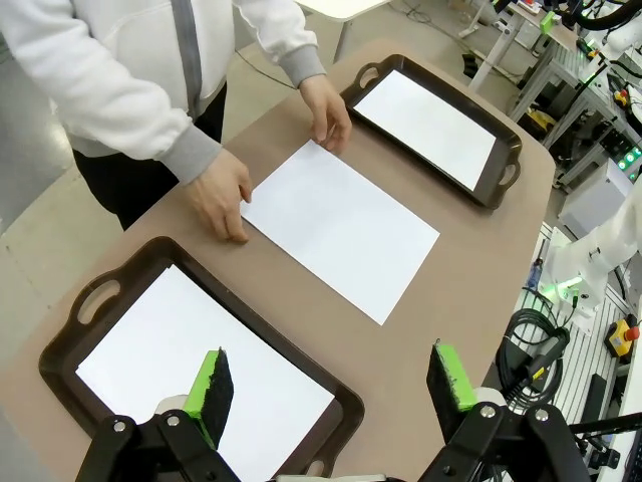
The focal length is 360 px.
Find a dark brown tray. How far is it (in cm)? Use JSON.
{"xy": [61, 358], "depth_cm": 40.8}
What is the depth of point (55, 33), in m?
0.30
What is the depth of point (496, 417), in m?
0.10
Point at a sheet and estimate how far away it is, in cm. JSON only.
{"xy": [439, 133], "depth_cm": 73.9}
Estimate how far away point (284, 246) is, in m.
0.56
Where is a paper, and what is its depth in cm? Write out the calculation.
Position in the image: (366, 245)
Edges: (273, 174), (410, 280)
Apparent size = √((410 − 273)² + (280 − 174)²) = 173 px
Actual size ≈ 29.3 cm
Distance = focal length × actual size ÷ apparent size = 360 × 29.3 ÷ 173 = 61.0 cm
